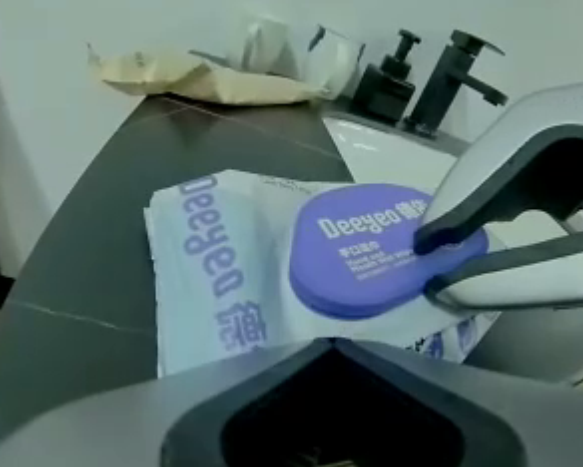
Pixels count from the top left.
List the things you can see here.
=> A pack of wipes with a purple lid, robot grippers, a dark countertop, a sink, a black faucet, a black pump bottle, two white cups and a crumpled tan packet.
Camera-to-pack at (218, 272) range? No need to be exact.
=> 0.11 m.
How much distance lies between the pack at (218, 272) and the point at (422, 290), point to point? No need to be exact.
=> approx 0.08 m
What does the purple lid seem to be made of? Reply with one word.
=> Plastic
I want to know how far the point at (96, 248) is from the camera. No need to be exact.
=> About 0.12 m from the camera.
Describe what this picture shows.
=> A gripper reaches in from the right to the purple lid of a wipes pack lying on a dark counter beside a sink.
